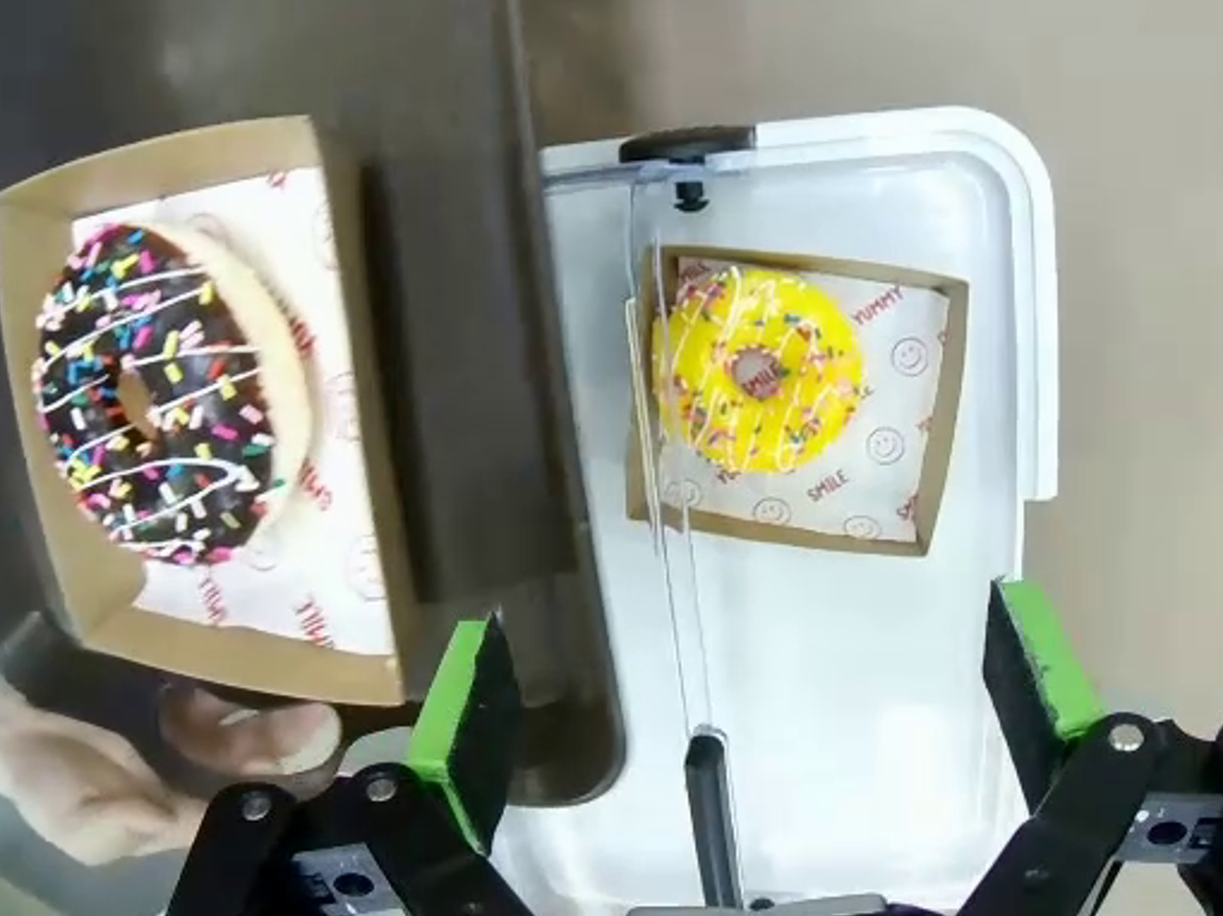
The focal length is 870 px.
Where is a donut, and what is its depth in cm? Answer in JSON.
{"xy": [756, 353], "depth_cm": 37.6}
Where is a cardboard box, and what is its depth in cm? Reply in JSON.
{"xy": [97, 571], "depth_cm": 20.6}
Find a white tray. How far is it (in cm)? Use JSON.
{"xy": [830, 665], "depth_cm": 43.7}
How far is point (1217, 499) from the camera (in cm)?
39.5
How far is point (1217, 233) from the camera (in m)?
0.366
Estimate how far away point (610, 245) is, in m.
0.397
